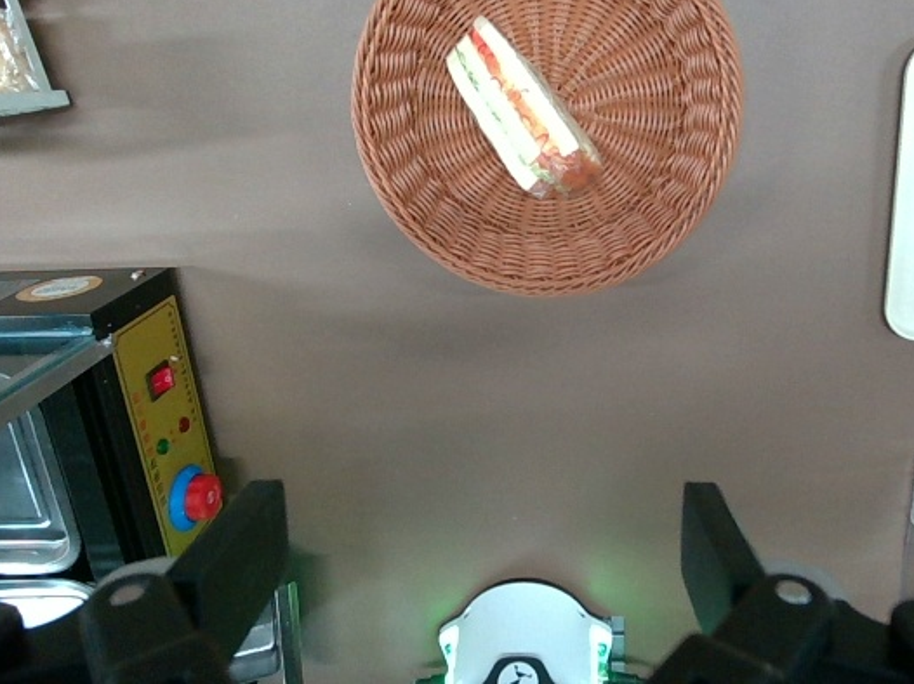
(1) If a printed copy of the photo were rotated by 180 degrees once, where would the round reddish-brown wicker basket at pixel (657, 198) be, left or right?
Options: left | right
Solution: left
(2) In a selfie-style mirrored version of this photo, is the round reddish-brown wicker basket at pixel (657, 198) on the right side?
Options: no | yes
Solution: no
